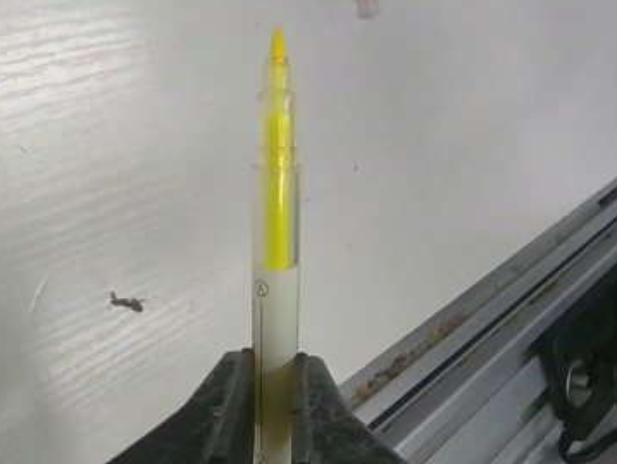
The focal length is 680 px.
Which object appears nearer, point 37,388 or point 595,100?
point 37,388

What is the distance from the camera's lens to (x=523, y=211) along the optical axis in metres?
0.364

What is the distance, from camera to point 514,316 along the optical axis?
36.2 centimetres

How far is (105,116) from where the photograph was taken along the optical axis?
0.214m

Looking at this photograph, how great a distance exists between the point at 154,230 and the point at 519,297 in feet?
0.729

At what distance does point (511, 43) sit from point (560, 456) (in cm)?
22.8

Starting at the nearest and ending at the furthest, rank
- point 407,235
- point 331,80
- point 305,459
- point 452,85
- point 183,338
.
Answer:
point 305,459
point 183,338
point 331,80
point 407,235
point 452,85

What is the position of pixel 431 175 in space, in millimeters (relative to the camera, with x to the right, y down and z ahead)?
(57, -26, 316)

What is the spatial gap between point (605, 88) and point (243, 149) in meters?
0.283

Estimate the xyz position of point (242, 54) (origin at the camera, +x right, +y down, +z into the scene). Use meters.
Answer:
(-0.024, -0.064, 0.250)

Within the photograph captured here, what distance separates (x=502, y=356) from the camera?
346 mm

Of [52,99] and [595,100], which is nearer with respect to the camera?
[52,99]

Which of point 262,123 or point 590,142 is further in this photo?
point 590,142

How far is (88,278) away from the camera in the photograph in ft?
0.679

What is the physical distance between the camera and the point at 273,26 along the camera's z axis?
26.0cm

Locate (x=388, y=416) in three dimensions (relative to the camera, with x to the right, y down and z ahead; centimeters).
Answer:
(3.5, 8.1, 29.2)

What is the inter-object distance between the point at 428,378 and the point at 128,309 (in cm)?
15.5

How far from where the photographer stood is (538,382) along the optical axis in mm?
367

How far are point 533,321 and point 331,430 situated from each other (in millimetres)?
294

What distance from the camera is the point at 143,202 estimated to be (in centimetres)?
22.1

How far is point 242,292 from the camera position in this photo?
0.243m

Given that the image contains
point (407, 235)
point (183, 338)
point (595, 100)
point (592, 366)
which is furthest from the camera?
point (595, 100)
